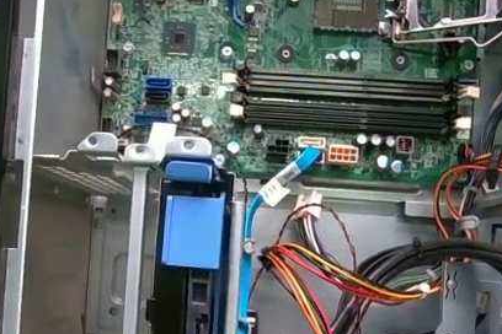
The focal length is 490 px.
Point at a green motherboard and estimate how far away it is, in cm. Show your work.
Position in the image: (276, 65)
Endpoints: (108, 50), (476, 61)
Span in pixels = √((476 - 108)² + (61 - 50)²) = 368 px
True span ≈ 24.4 cm
Depth = focal length × true span / span in pixels = 490 × 24.4 / 368 = 32.5 cm
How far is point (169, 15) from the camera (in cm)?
33.0
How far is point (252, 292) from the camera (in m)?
0.335
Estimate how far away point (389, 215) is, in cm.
33.1
